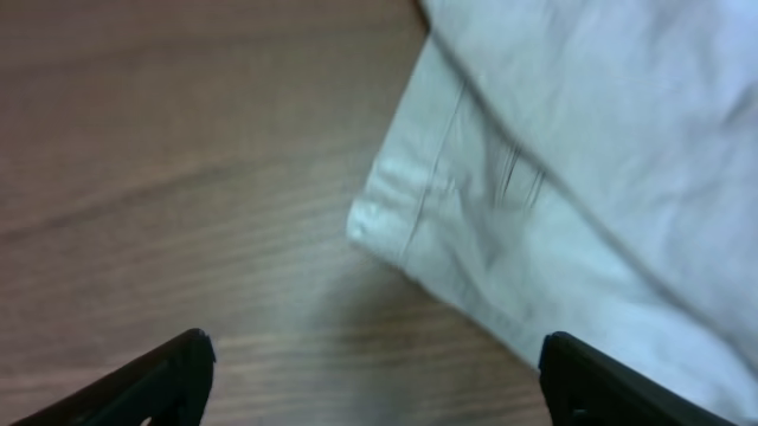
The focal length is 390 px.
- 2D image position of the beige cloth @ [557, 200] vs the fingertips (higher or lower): higher
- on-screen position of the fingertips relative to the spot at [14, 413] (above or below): above
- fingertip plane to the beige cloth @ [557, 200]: 10.9 centimeters
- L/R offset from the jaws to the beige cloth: right: 9.2 centimeters
